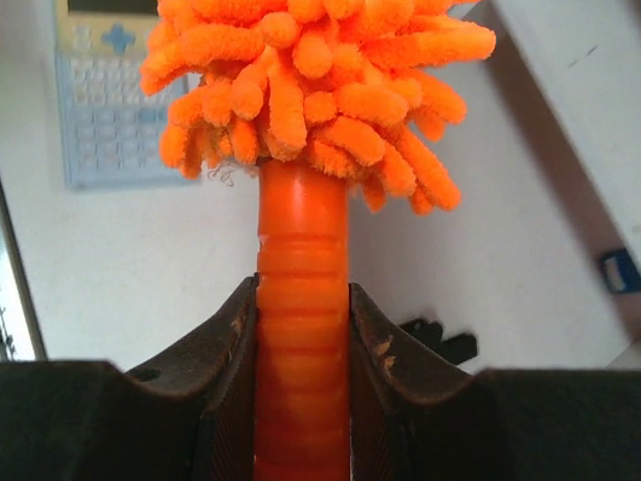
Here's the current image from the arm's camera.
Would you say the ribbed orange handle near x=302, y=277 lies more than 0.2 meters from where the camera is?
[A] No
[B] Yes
A
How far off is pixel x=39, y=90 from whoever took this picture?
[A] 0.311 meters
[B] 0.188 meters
A
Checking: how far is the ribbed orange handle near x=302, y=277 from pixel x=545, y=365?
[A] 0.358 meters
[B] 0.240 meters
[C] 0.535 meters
A
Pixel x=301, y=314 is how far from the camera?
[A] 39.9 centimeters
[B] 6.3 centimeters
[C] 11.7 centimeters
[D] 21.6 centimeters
C
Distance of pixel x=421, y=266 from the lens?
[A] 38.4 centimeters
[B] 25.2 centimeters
A
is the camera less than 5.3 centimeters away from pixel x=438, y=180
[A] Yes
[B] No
B
